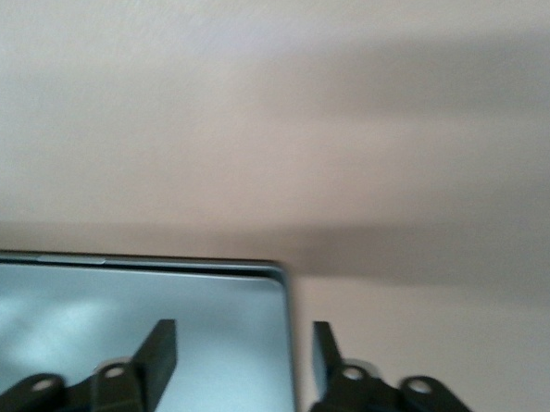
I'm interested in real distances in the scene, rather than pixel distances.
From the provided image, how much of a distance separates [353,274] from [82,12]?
21.3cm

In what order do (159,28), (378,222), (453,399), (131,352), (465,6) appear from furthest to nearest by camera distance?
1. (131,352)
2. (378,222)
3. (159,28)
4. (465,6)
5. (453,399)

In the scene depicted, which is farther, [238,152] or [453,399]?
[238,152]

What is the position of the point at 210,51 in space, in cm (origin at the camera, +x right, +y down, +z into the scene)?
(-3.3, -8.0, 18.4)

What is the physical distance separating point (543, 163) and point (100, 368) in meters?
0.22

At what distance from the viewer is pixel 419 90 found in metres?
0.18

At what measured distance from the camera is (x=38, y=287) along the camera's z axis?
10.49 inches

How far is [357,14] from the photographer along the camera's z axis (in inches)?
6.57

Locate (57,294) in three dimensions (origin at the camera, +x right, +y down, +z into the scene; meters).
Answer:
(-0.164, 0.067, 0.266)

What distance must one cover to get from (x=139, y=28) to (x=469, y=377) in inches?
11.87

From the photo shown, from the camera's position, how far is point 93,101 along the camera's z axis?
8.08 inches

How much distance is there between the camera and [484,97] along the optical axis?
0.568 ft

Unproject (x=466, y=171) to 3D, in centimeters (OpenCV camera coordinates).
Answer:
(10.1, -1.8, 18.9)

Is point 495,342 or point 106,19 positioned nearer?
point 106,19

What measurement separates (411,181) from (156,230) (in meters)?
0.16

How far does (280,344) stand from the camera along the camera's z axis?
0.824 ft

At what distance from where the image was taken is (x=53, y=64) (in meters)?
0.20

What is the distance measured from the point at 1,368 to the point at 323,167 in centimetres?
34.5

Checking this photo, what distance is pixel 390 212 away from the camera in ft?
0.67

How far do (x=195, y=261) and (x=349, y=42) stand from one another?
15.9 cm

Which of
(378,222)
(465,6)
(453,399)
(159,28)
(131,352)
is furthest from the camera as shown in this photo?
(131,352)

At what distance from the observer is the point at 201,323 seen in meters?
0.25

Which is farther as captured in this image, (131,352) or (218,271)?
(131,352)
